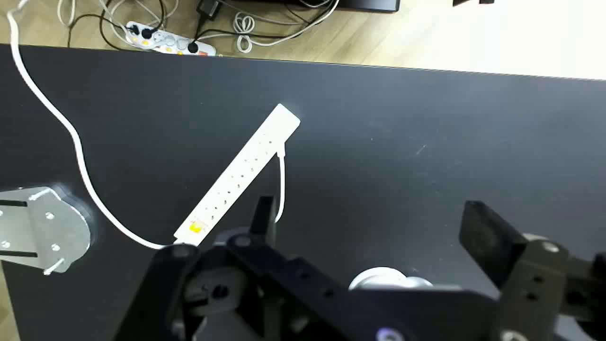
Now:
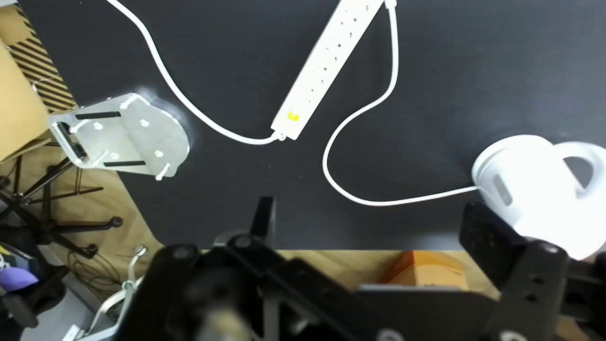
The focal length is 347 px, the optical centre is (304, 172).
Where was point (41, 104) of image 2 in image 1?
out of view
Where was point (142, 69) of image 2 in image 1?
[62, 168]
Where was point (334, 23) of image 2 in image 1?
[239, 160]
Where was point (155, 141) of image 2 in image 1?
[55, 235]
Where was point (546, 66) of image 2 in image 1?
[396, 215]
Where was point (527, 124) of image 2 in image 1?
[387, 259]
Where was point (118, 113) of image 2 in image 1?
[25, 204]
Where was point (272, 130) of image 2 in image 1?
[175, 238]
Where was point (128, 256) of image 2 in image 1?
out of view
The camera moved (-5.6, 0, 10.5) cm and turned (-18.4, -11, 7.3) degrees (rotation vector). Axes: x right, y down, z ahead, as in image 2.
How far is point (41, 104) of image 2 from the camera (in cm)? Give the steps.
In image 1: out of view, so can't triangulate
Depth ≈ 133.6 cm
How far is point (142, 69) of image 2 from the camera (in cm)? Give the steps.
In image 1: (62, 168)
Lens distortion: small
With the camera's turn undone = (62, 168) rotated by (18.4, 11, -7.3) degrees = (138, 84)
Disparity in y = 84 − 69 = 15 px
Pixels from centre = 84 − 172 = -88 px
Depth = (focal length × move down − pixels from centre × move ahead) ÷ disparity = (347 × 0 − (-88) × 10.5) ÷ 15 = (0 − (-924)) ÷ 15 = 924 ÷ 15 = 61.6 cm
